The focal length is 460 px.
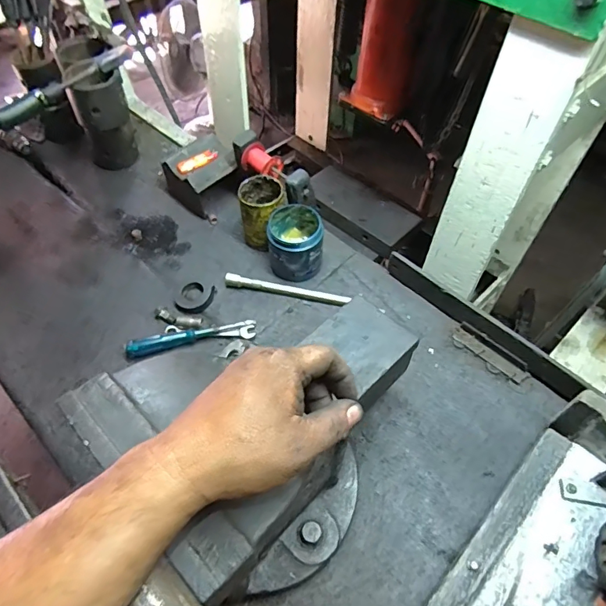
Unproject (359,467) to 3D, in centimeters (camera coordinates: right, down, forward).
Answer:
(7.6, 22.2, 61.8)

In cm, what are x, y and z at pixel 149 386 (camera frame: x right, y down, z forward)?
(-13.5, 7.4, 40.4)

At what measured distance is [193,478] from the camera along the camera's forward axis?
274 mm

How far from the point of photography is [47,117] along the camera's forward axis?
1.037m

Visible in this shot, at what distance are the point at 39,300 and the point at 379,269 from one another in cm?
59.2

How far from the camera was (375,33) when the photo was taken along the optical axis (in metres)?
0.819

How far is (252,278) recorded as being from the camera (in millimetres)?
788

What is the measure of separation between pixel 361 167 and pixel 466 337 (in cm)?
184.0

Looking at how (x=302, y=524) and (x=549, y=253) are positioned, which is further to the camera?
(x=549, y=253)

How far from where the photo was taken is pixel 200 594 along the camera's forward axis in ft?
0.981

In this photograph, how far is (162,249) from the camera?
849mm

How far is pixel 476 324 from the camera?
71.6cm

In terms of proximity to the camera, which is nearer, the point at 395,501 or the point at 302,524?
the point at 302,524

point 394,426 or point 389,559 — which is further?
point 394,426

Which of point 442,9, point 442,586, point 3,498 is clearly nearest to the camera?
point 3,498

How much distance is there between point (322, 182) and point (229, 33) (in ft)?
1.271

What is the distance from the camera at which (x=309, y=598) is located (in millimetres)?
524

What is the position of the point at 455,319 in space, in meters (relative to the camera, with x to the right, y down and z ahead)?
(0.244, 0.027, 0.734)

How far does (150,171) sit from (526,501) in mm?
899

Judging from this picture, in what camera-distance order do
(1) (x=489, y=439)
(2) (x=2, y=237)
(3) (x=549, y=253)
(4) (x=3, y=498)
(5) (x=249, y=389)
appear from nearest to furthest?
1. (5) (x=249, y=389)
2. (4) (x=3, y=498)
3. (1) (x=489, y=439)
4. (2) (x=2, y=237)
5. (3) (x=549, y=253)

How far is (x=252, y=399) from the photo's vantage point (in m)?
0.292

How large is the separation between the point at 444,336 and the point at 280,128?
6.809ft

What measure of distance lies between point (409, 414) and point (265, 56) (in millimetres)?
2159
